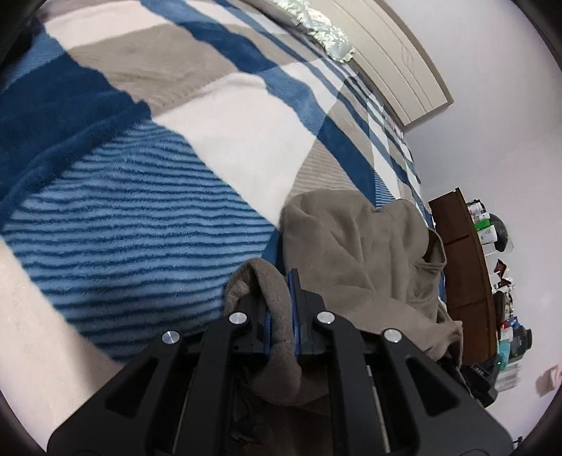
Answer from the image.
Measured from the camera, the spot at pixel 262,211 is 6.3 inches away.
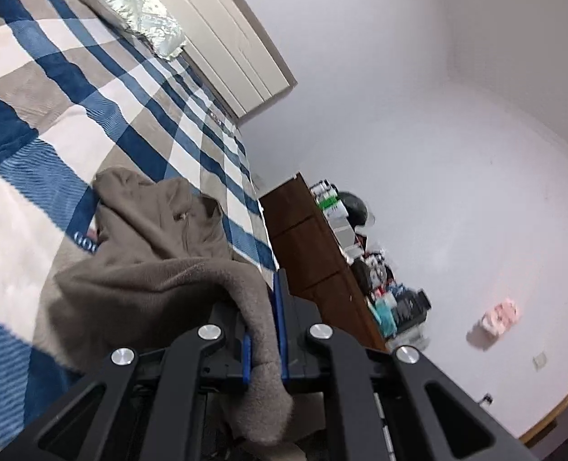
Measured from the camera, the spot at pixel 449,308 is 49.0 inches away.
